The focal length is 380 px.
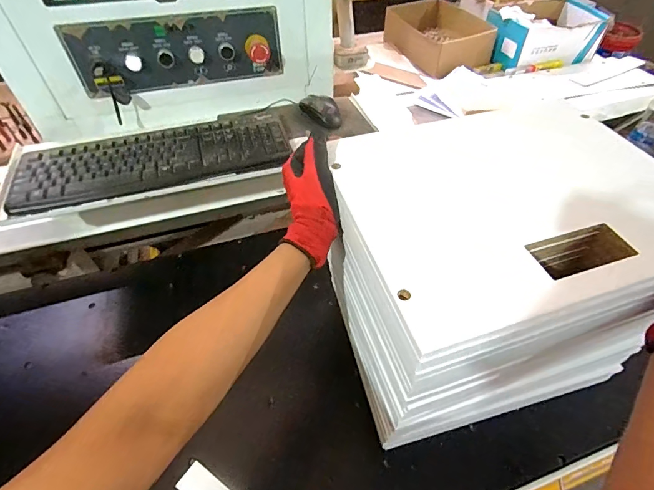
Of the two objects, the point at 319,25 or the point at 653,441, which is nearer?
the point at 653,441

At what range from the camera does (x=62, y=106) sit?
724 mm

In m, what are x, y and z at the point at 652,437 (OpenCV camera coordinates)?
(0.278, 0.165, 0.307)

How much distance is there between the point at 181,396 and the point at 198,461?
0.944ft

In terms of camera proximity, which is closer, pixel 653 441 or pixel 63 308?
pixel 653 441

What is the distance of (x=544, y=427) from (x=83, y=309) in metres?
0.811

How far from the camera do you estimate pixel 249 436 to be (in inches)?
23.14

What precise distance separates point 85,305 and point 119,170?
0.277 m

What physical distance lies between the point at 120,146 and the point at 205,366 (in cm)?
50.4

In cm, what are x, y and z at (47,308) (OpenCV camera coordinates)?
(-51.5, 11.7, 73.0)

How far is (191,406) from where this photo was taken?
0.337 metres

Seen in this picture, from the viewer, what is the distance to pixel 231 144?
68.5 centimetres

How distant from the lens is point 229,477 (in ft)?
1.836

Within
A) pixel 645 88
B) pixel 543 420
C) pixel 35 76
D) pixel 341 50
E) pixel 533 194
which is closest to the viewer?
pixel 533 194

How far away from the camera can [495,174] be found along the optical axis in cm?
44.1

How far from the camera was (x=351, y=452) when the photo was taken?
0.565 m

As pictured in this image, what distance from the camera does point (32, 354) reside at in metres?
0.690

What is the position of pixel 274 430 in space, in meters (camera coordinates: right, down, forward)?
(-0.080, 0.290, 0.595)

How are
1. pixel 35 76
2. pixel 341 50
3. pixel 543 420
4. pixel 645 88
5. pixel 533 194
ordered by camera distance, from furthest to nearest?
pixel 645 88
pixel 341 50
pixel 35 76
pixel 543 420
pixel 533 194

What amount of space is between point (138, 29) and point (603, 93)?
3.606 ft

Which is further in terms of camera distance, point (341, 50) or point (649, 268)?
point (341, 50)

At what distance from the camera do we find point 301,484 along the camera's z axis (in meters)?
0.557

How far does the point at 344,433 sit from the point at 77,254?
985mm
